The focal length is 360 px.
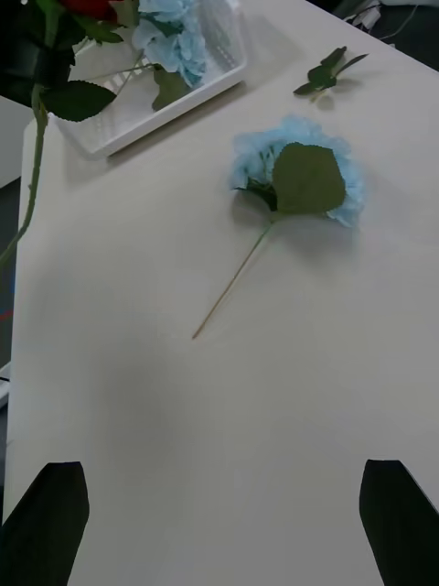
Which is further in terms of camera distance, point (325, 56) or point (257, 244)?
point (325, 56)

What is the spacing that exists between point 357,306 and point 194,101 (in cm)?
48.7

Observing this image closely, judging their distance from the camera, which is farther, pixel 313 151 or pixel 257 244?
pixel 257 244

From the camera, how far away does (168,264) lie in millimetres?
497

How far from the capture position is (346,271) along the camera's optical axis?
390mm

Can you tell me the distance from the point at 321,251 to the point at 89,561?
0.396 meters

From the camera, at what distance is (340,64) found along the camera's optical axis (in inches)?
22.55

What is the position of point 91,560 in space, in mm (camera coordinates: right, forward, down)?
(-117, 337, 253)

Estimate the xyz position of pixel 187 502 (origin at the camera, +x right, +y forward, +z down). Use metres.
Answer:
(-0.026, 0.332, 0.193)

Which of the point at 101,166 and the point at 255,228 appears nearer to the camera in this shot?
the point at 255,228

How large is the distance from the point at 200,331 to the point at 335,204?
0.209 meters

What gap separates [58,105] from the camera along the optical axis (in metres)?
0.278

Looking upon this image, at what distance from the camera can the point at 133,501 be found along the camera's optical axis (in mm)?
350

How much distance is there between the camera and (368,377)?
0.327 meters

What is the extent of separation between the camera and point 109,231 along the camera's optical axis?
587mm

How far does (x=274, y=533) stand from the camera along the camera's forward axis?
0.964 feet

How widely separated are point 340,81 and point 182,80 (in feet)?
0.975

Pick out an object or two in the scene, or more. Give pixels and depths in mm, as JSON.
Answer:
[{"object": "blue flower", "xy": [252, 157], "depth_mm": 439}]
